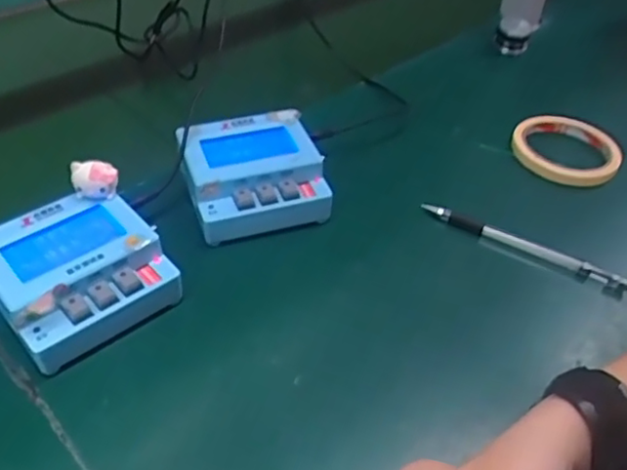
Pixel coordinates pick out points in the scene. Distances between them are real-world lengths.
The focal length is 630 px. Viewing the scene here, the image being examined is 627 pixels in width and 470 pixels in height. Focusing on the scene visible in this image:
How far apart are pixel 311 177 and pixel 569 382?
0.782ft

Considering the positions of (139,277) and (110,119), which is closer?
(139,277)

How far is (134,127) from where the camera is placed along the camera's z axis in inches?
26.03

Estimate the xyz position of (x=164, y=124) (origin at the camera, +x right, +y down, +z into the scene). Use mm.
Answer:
(-161, -120, 677)

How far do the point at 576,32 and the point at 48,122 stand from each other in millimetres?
639

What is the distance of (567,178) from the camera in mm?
547

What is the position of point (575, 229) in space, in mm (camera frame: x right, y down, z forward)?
(301, -6, 721)

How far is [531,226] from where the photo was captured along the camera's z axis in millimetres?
722

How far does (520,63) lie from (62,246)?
23.82 inches

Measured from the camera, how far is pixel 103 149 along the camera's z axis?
0.651 metres

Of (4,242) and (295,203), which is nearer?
(4,242)

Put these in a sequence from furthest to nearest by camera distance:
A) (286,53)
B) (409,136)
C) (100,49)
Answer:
(286,53) → (100,49) → (409,136)

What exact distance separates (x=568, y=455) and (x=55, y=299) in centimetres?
29.6

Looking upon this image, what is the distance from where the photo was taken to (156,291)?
408 millimetres

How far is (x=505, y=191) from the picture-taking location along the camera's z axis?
2.231ft

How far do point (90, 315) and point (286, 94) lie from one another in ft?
2.238

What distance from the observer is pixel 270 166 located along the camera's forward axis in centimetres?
47.3

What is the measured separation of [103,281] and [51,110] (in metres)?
0.290

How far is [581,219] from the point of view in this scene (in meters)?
0.712

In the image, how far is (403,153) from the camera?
1.998ft

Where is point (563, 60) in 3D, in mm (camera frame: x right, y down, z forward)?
(324, -227, 815)

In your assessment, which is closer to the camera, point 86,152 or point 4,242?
point 4,242

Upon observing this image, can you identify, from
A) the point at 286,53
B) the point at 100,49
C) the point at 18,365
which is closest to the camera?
the point at 18,365
